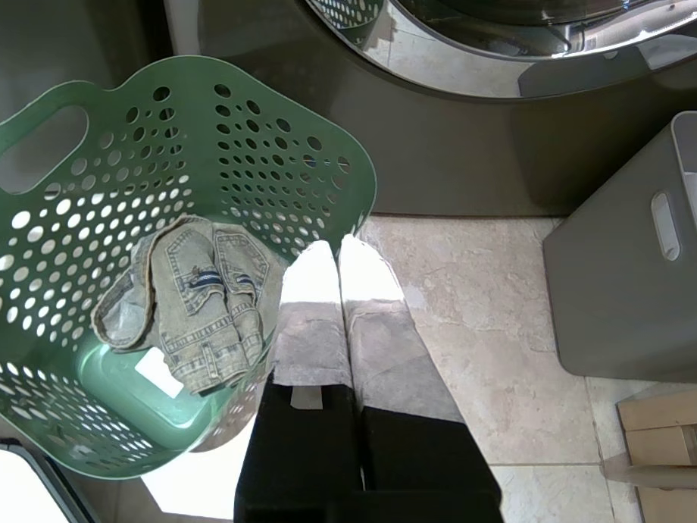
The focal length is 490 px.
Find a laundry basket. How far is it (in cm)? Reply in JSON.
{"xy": [201, 146], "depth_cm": 60.5}
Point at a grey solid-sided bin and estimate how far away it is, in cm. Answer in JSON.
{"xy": [645, 327], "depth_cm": 56.8}
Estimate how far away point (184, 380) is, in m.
0.59
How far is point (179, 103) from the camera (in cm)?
53.2
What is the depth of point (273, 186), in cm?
59.6
